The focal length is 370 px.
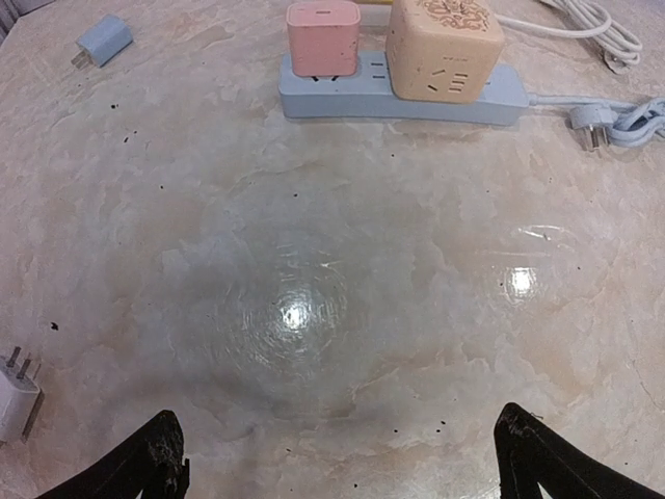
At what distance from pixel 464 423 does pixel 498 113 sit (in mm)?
201

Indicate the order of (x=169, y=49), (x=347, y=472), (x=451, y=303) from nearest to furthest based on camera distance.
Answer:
(x=347, y=472)
(x=451, y=303)
(x=169, y=49)

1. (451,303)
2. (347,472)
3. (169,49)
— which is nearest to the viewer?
(347,472)

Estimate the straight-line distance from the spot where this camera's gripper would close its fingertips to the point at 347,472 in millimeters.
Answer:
100

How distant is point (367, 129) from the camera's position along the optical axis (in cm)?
23.8

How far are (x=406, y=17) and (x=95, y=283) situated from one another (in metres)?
0.240

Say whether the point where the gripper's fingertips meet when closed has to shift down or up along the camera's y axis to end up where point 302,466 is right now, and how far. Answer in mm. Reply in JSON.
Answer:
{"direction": "down", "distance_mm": 63}

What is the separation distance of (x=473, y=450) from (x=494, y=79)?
24.0 cm

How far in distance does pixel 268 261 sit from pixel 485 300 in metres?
0.128

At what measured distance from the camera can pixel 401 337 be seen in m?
0.194

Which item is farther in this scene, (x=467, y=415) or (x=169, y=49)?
(x=169, y=49)

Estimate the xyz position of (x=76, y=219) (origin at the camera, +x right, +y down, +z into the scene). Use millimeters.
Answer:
(-179, -21, 212)

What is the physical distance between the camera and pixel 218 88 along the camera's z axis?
0.816 ft

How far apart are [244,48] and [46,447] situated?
33.0 cm

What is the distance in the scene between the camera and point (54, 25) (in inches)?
11.60

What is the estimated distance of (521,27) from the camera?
0.290 m

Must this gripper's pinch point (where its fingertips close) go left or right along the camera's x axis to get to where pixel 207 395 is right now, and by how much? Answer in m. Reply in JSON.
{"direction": "left", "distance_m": 0.070}

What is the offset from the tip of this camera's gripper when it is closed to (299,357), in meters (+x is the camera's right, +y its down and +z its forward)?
(-0.019, 0.006, 0.095)

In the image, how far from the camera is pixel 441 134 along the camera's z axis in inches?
9.39

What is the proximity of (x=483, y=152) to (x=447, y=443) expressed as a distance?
0.188 meters

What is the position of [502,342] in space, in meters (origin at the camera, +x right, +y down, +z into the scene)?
(0.098, 0.054, 0.193)

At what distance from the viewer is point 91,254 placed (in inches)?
8.04

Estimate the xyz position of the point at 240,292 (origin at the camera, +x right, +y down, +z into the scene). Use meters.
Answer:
(-0.052, 0.024, 0.200)

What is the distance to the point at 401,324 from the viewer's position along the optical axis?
19.6 centimetres

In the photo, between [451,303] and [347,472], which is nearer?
[347,472]

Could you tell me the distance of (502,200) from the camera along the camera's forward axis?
223 millimetres
